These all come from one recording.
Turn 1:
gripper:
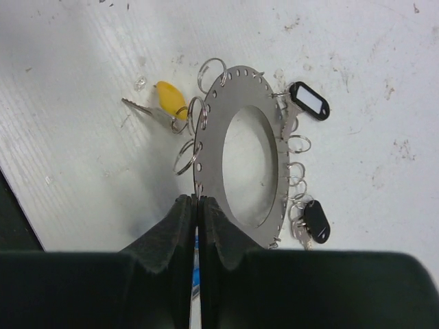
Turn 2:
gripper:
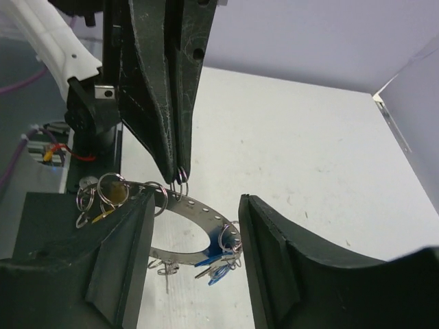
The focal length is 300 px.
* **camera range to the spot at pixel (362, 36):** 74 cm
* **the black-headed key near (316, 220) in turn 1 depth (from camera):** 28 cm
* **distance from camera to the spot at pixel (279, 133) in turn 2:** 68 cm
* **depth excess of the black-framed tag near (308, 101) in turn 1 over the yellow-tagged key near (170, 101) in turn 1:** 5 cm
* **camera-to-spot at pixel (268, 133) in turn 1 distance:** 26 cm
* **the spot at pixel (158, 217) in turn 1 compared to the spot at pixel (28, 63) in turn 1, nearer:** the spot at pixel (28, 63) in turn 1
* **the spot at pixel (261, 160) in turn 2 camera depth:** 62 cm
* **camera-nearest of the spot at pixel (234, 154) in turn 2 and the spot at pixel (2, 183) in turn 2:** the spot at pixel (2, 183) in turn 2
